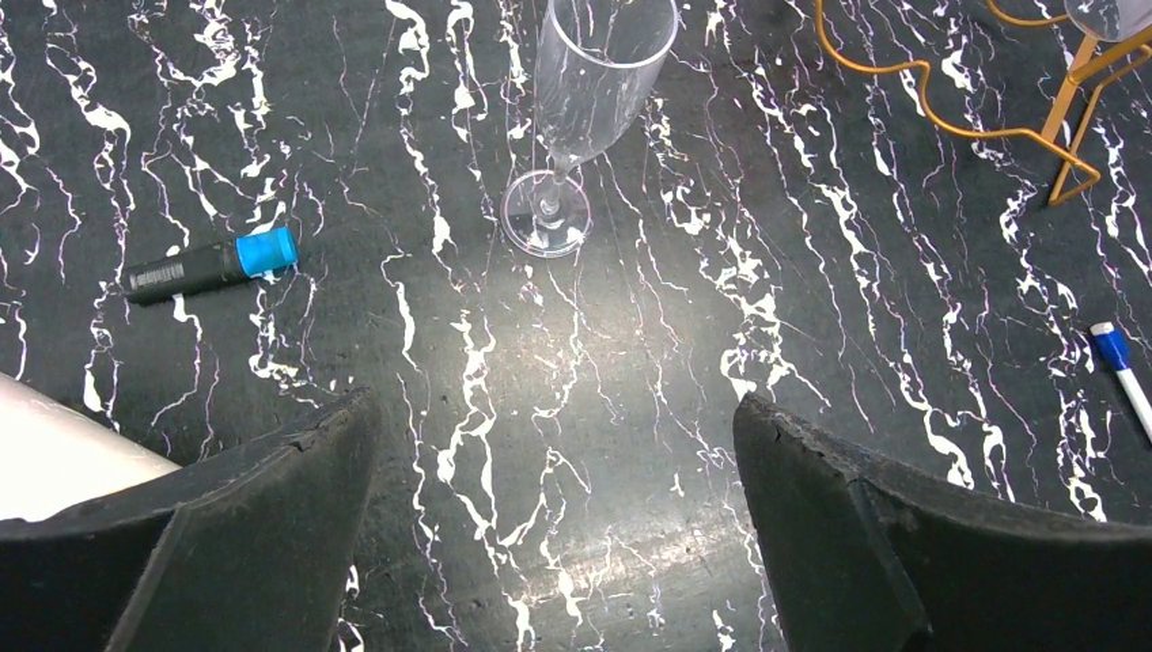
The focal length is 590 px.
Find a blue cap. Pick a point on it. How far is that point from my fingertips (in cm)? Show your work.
Where the fingertips would meet: pixel (555, 402), depth ≈ 14.9 cm
Blue cap: pixel (265, 250), depth ≈ 38.3 cm
Ahead = object depth - fingertip depth = 38.3 - 14.9 = 23.4 cm
Right of the fingertips ≈ -19.4 cm
Down from the fingertips ≈ -7.1 cm
Straight-line distance = √(ahead² + right² + down²) = √(23.4² + (-19.4)² + (-7.1)²) = 31.2 cm
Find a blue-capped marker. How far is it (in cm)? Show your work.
Pixel: (205, 268)
Edge pixels: (124, 289), (295, 246)
Span in pixels = √((295 - 124)² + (289 - 246)²) = 176 px
True span ≈ 10.9 cm
Depth = focal length · true span / span in pixels = 590 · 10.9 / 176 = 36.5 cm
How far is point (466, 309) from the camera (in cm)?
41.3
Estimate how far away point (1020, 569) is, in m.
0.056
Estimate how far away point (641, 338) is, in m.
0.429
